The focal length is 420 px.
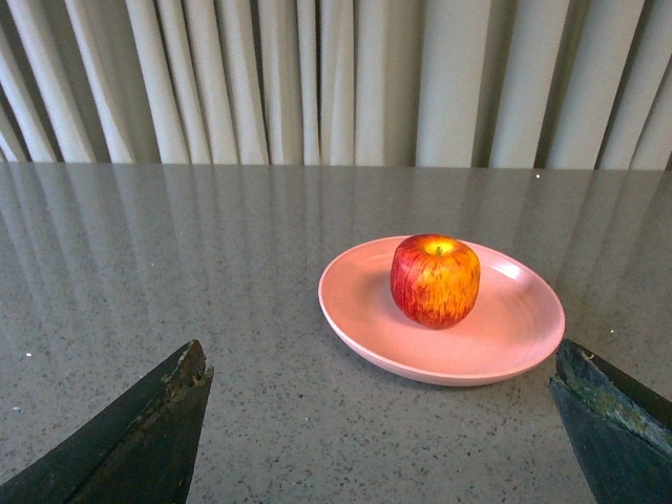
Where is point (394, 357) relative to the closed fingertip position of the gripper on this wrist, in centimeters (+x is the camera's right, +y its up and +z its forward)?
(3.4, -5.2, 20.8)

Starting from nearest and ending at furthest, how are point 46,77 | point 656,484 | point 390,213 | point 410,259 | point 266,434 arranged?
point 656,484
point 266,434
point 410,259
point 390,213
point 46,77

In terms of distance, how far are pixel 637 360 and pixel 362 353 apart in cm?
21.4

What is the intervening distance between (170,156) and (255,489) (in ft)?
2.130

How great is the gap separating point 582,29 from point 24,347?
2.648 ft

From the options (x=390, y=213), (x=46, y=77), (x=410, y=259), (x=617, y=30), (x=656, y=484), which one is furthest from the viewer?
(x=46, y=77)

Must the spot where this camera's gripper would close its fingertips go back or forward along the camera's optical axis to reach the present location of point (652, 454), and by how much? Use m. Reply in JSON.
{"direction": "back", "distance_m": 0.030}

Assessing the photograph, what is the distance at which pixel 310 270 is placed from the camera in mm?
427

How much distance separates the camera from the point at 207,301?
1.243ft

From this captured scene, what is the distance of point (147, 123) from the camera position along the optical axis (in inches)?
28.78

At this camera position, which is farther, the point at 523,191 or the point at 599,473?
the point at 523,191

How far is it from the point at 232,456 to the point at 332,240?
287mm

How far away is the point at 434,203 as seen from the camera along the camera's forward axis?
59.8 cm

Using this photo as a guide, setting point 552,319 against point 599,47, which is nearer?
point 552,319

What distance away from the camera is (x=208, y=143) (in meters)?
0.732

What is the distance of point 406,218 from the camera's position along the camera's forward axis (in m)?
0.548

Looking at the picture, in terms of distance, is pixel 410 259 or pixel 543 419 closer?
pixel 543 419

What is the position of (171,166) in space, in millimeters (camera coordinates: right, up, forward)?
(-290, 162, 738)

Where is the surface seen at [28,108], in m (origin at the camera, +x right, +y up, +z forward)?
(-0.517, 0.252, 0.699)

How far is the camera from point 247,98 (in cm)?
67.8

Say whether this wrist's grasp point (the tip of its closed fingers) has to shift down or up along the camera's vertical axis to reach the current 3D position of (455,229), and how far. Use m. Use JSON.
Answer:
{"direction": "up", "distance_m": 0.057}

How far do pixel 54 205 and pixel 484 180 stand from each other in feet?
2.130

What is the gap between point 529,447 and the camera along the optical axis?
247mm

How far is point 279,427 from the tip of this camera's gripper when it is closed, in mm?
184

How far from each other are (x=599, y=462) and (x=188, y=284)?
377 millimetres

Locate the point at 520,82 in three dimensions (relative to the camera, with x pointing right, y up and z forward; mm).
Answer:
(291, 277, 656)

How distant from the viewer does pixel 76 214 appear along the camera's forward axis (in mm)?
556
